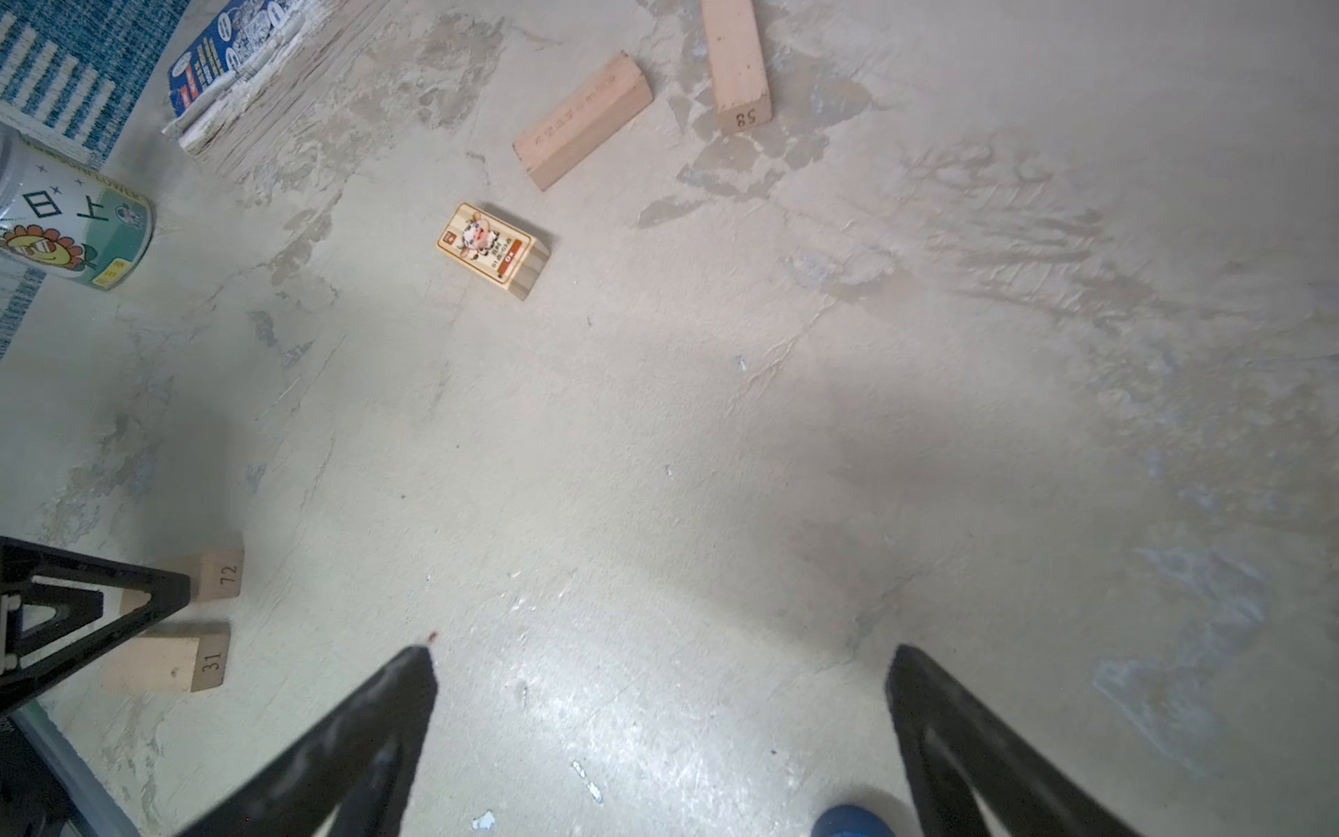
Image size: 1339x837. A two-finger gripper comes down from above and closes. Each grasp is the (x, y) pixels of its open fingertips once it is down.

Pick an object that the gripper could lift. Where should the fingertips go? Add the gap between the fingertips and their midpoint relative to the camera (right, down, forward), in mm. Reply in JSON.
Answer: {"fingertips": [[554, 103], [627, 156]], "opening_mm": 65, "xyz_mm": [-40, -143, 254]}

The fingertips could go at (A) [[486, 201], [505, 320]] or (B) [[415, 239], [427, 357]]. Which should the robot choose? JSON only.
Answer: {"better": "A", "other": "misses"}

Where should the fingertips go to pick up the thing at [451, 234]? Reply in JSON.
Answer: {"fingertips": [[472, 297], [522, 213]]}

